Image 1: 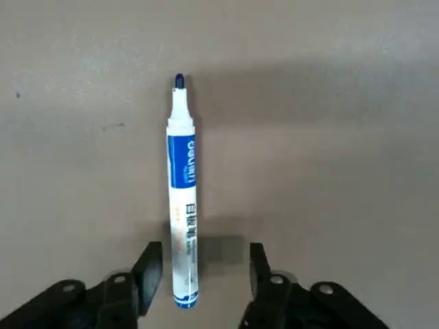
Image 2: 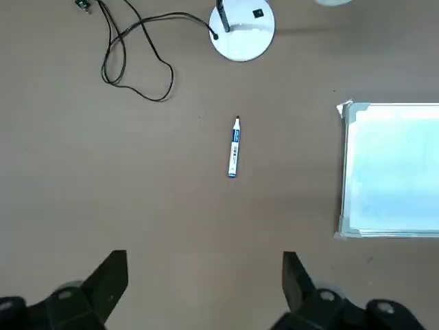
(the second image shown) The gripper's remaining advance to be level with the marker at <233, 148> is 44.2 cm.
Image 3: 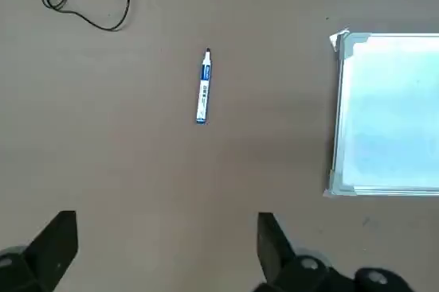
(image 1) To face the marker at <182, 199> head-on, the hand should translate 1.2 cm left and 3.6 cm up.
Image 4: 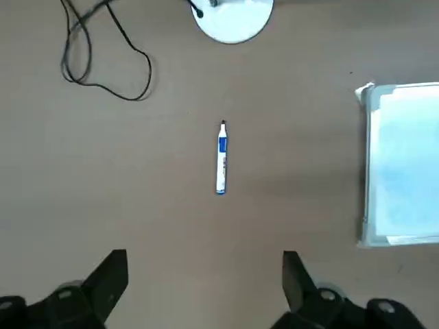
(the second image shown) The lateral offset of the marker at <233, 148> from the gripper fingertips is 2.9 cm right.
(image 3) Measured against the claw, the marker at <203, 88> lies right.
